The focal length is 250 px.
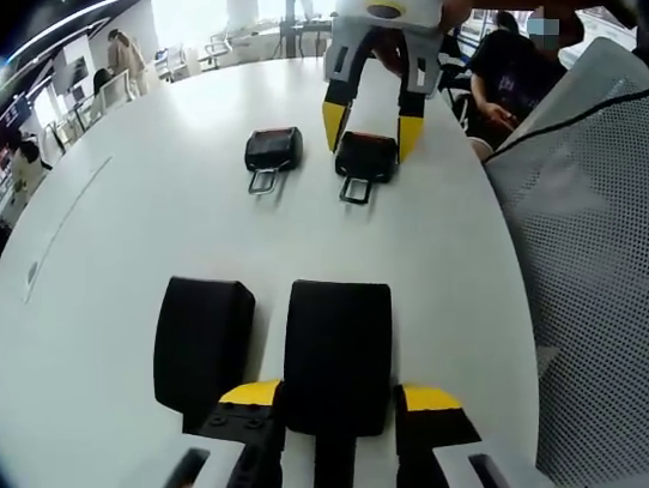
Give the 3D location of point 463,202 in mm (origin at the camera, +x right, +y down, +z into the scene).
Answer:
(119, -38, 192)

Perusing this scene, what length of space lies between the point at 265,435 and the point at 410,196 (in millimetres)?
189

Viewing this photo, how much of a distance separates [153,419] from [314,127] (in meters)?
0.300

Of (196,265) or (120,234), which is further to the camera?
(120,234)

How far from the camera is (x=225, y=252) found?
0.548 ft

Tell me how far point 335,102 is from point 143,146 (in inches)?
11.67

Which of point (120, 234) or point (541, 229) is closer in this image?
point (541, 229)

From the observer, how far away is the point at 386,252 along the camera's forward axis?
164mm

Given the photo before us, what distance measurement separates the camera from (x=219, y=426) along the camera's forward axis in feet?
0.197

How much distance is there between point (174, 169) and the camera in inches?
9.27

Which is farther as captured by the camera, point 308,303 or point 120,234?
point 120,234

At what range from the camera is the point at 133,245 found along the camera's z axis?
0.577 feet

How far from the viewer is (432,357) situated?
121 millimetres

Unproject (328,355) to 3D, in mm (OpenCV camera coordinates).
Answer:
(1, 45, 96)

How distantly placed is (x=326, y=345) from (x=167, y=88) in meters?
0.772

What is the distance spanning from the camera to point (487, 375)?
0.110m

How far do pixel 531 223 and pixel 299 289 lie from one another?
208mm

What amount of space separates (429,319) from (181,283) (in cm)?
14.1

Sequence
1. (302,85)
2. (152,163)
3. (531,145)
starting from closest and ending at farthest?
(531,145)
(152,163)
(302,85)

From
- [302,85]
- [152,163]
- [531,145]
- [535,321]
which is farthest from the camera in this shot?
[302,85]

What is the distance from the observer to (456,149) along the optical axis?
9.52 inches

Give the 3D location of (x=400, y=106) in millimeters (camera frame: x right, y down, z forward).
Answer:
(63, -119, 187)

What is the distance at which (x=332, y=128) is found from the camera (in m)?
0.210
